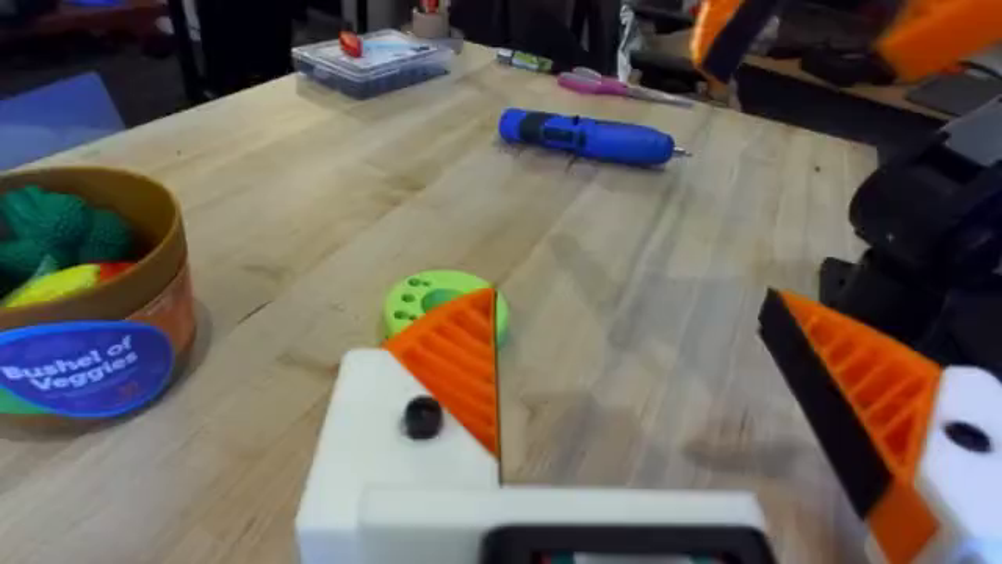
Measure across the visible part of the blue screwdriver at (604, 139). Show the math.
Physical size ~ 24.6 cm
Edges: (498, 123), (687, 153)
Size in the image = sqrt((687 - 498)**2 + (153 - 123)**2) = 191 px
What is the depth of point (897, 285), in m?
0.393
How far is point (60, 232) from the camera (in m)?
0.318
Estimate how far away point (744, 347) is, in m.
0.443
